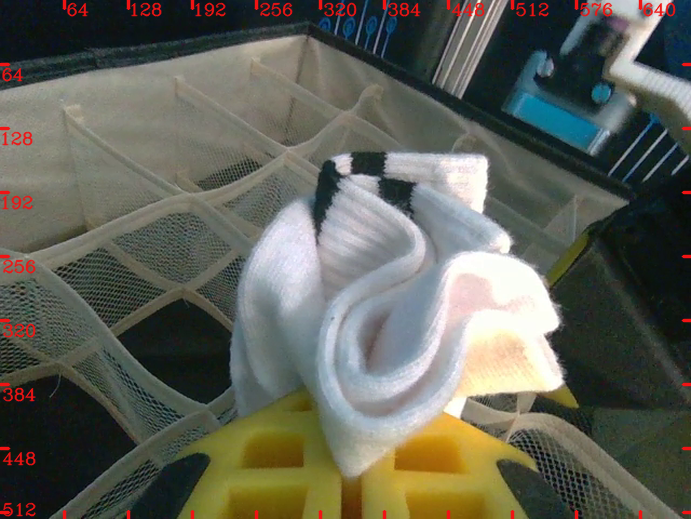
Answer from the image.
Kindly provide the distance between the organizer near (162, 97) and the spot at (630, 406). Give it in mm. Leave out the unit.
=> 267
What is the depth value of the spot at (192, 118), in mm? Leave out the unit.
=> 265
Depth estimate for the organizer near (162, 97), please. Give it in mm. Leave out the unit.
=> 243
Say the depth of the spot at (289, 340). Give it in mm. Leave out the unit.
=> 75
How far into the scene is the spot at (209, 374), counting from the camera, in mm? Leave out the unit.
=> 212
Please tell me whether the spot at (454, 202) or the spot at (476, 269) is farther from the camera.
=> spot at (454, 202)
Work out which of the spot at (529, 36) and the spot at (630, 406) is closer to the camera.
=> spot at (630, 406)
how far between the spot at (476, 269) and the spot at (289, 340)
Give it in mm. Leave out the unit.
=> 34
